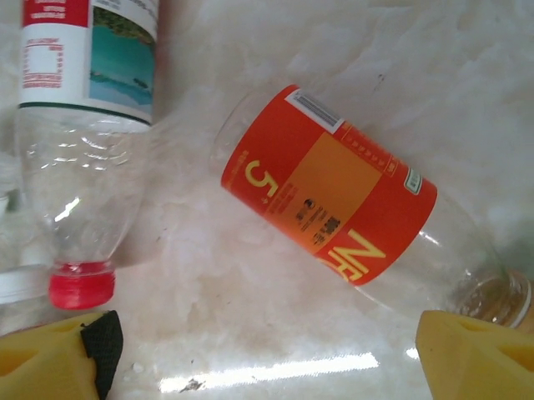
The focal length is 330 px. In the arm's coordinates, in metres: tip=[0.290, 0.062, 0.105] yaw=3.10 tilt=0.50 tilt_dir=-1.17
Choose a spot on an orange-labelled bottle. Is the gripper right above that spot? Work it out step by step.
Orange-labelled bottle: at (329, 200)
Where the gripper would land: (306, 265)
Gap right in the image ≈ 0.015 m
Gap up in the image ≈ 0.037 m
Image right, in the arm's axes = (cos(yaw), sin(yaw)) = (cos(3.10), sin(3.10)) = (-0.999, 0.042)
Image up, in the arm's axes = (-sin(yaw), cos(yaw)) = (-0.042, -0.999)
Move = gap right × image right + gap up × image up = 0.015 × (-0.999, 0.042) + 0.037 × (-0.042, -0.999) = (-0.017, -0.036) m
Target = tip + move = (0.290, 0.062) + (-0.017, -0.036) = (0.273, 0.026) m
Distance to move = √((-0.017)² + (-0.036)²) = 0.040 m
Lined up (within 0.02 m)? 0.040 ≥ 0.02, so no
